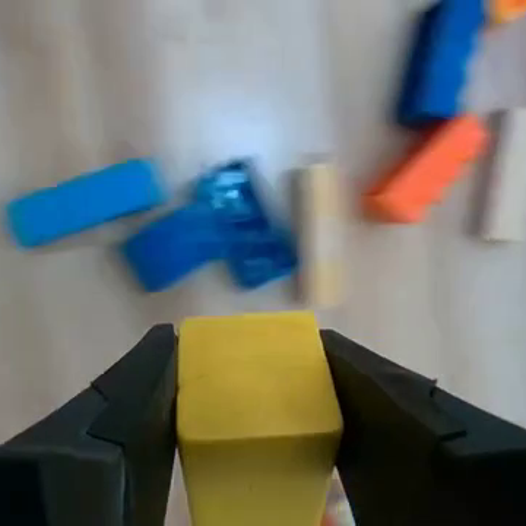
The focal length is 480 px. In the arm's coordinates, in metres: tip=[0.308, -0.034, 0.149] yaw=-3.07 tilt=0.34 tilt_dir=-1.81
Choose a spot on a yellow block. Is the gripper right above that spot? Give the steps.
Yellow block: pixel (257, 393)
Going straight down, the gripper lands at: (250, 345)
Gap right in the image ≈ -0.003 m
Gap up in the image ≈ -0.004 m
Image right, in the arm's axes = (cos(yaw), sin(yaw)) = (cos(-3.07), sin(-3.07)) = (-0.997, -0.072)
Image up, in the arm's axes = (-sin(yaw), cos(yaw)) = (0.072, -0.997)
Move = gap right × image right + gap up × image up = -0.003 × (-0.997, -0.072) + (-0.004) × (0.072, -0.997) = (0.003, 0.004) m
Goal = tip + move = (0.308, -0.034) + (0.003, 0.004) = (0.311, -0.030) m
Distance to move = √(0.003² + 0.004²) = 0.005 m
Lined up (within 0.02 m)? 0.005 < 0.02, so yes
